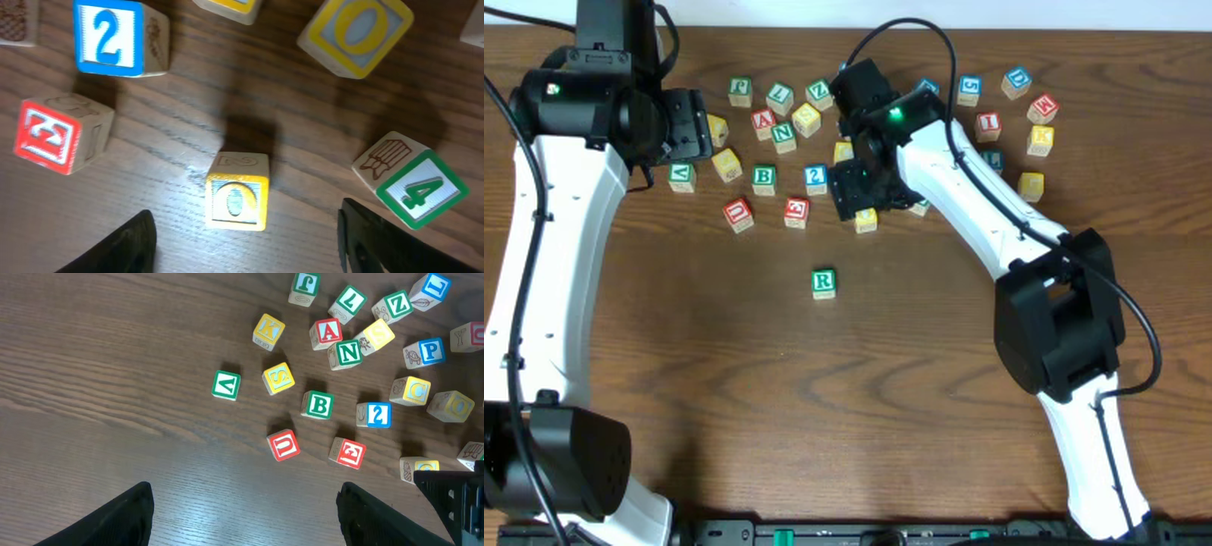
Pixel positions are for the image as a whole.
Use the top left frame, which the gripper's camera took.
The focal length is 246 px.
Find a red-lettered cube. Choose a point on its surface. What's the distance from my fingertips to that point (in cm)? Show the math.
Where the fingertips would meet: pixel (239, 225), depth ≈ 9.5 cm
Red-lettered cube: pixel (49, 135), depth ≈ 11.6 cm
Forward = object depth − fingertip depth = 11.6 − 9.5 = 2.1 cm
Right of the fingertips ≈ -9.0 cm
Down from the fingertips ≈ -3.4 cm
Total distance = √(forward² + right² + down²) = √(2.1² + (-9.0)² + (-3.4)²) = 9.8 cm
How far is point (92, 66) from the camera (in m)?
0.10
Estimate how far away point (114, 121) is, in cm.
14.4
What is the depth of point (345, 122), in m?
0.13
